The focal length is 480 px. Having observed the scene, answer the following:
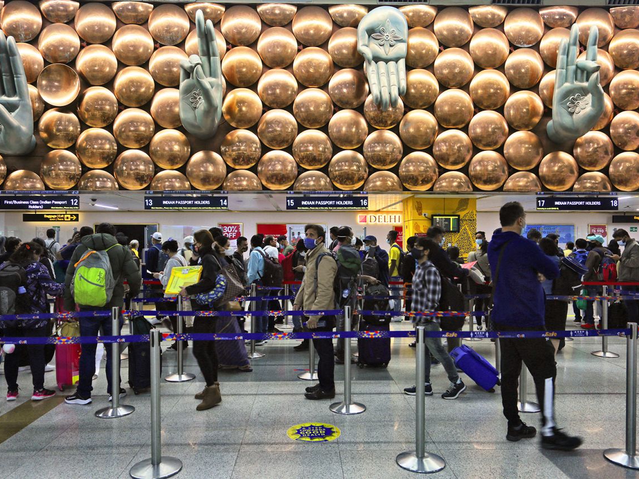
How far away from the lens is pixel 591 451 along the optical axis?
3.82 m

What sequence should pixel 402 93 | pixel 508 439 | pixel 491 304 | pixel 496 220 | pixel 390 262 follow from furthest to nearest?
pixel 496 220 > pixel 390 262 > pixel 402 93 > pixel 491 304 > pixel 508 439

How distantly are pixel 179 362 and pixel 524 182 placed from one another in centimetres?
713

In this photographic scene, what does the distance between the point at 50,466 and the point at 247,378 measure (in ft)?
8.71

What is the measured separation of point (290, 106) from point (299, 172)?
4.29ft

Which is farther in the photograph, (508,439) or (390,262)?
(390,262)

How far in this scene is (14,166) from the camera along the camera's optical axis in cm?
900

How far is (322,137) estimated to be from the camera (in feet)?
30.3

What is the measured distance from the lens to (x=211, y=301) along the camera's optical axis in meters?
4.94

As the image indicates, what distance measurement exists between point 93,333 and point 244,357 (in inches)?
78.0

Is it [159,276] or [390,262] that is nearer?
[159,276]

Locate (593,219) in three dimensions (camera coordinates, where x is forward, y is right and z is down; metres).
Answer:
(18.65, 10.53, -0.77)

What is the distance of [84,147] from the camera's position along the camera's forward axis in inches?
350

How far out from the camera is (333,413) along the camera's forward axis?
4686 mm

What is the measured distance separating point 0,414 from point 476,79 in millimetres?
9124

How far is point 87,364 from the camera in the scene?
499 cm

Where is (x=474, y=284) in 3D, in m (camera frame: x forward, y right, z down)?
(8.83, 2.83, 0.83)

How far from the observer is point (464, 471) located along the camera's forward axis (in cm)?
350

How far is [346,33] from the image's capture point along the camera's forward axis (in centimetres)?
923

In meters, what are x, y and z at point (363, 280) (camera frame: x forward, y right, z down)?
(6.67, 0.61, 0.56)

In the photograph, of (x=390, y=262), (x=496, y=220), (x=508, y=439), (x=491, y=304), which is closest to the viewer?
(x=508, y=439)

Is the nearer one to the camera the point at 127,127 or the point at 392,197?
the point at 127,127

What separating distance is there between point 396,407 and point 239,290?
2.06m
